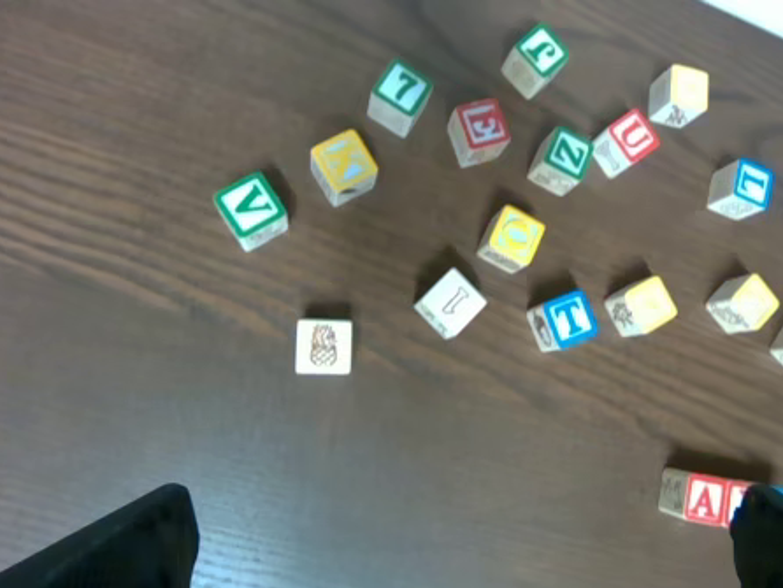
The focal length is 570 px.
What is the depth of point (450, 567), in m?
0.355
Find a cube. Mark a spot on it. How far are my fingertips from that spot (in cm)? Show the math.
Where the fingertips would meet: at (454, 518), depth ≈ 9.5 cm
Cube: at (450, 304), depth ≈ 34.4 cm
Ahead = object depth - fingertip depth = 34.4 - 9.5 = 24.9 cm
Right of the fingertips ≈ -0.5 cm
Down from the fingertips ≈ -4.1 cm
Total distance = sqrt(ahead^2 + right^2 + down^2) = sqrt(24.9^2 + (-0.5)^2 + (-4.1)^2) = 25.2 cm
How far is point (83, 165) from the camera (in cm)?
33.1
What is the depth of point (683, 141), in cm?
43.7
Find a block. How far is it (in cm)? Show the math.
Pixel: (248, 202)
Edge pixels: (228, 226), (276, 197)
Size in pixels = sqrt((276 - 228)^2 + (226 - 197)^2) = 56 px
Physical size ≈ 3.1 cm
Depth = focal length * physical size / size in pixels = 570 * 3.1 / 56 = 31.6 cm
